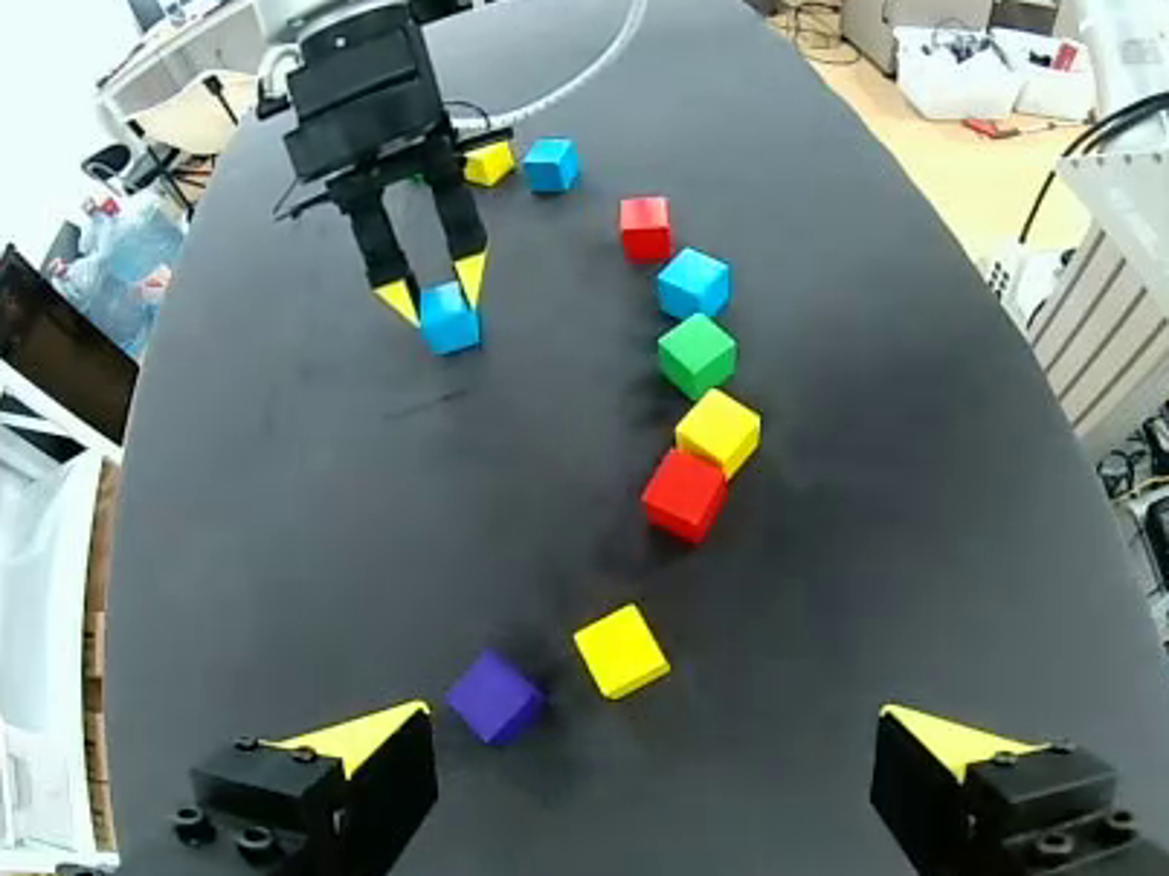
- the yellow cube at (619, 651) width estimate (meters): 0.03
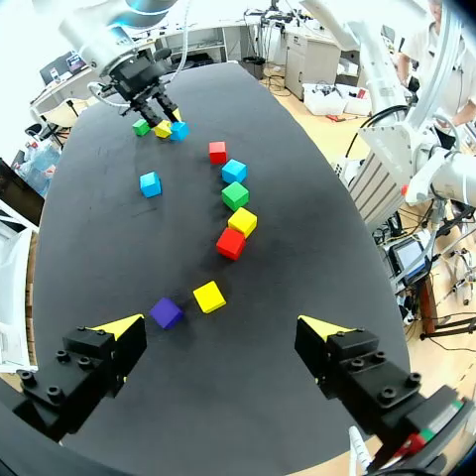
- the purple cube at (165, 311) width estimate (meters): 0.04
